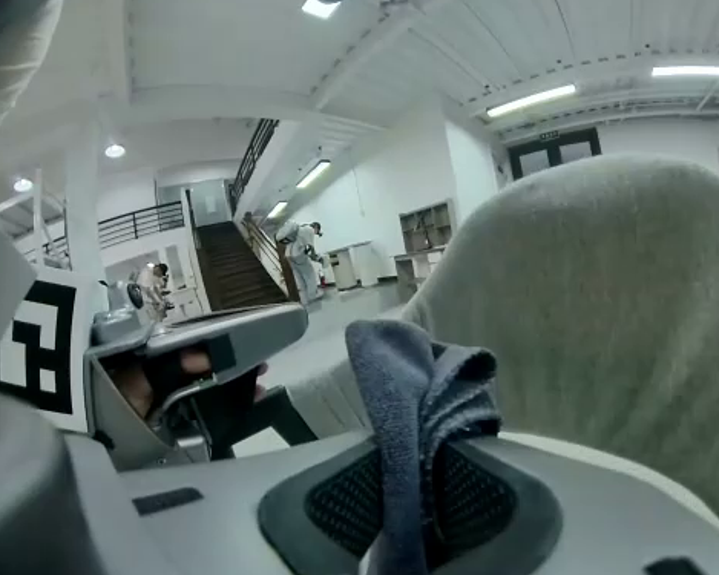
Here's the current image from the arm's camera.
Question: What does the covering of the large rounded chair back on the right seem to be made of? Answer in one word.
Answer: Fabric

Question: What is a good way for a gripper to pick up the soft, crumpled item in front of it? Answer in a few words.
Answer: Pinch a fold and lift

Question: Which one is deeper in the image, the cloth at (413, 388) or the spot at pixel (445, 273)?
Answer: The spot at pixel (445, 273), by depth.

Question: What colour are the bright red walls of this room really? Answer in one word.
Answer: White

